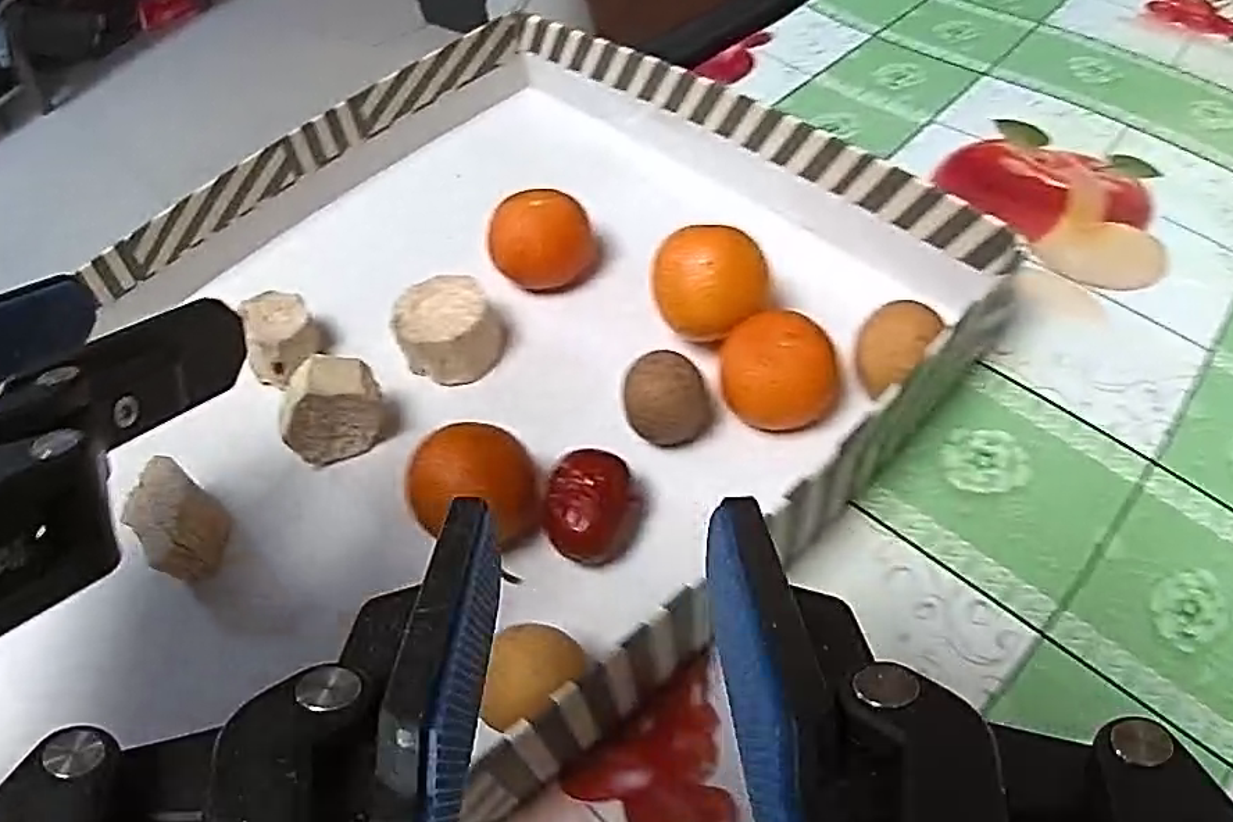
Using the small orange fruit seen at (x=778, y=378) as the anchor, say whether the red date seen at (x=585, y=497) is right or left of it in the image.
a) right b) left
Answer: b)
Is the width of the small orange fruit seen at (x=778, y=378) greater than 63 mm?
a) Yes b) No
Answer: b)
Is the measured width of the red date below 9 mm?
a) Yes b) No
Answer: b)
